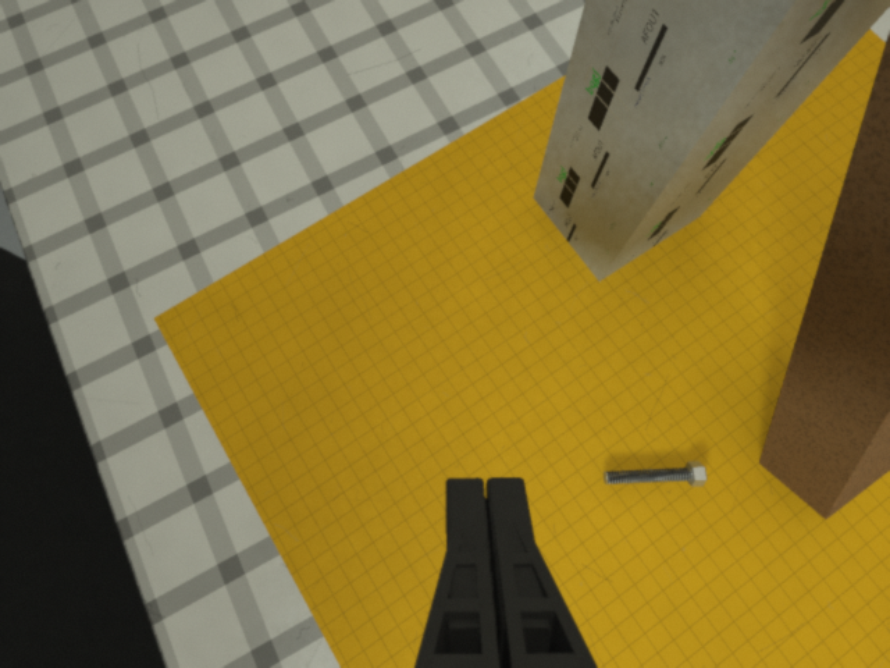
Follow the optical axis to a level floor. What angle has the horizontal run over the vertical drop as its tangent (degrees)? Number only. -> 16
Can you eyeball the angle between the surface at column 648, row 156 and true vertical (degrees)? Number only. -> 0
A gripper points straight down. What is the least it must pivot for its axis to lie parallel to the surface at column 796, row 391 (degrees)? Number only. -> 0
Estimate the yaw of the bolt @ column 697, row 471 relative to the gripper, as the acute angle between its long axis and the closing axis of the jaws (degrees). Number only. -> 2
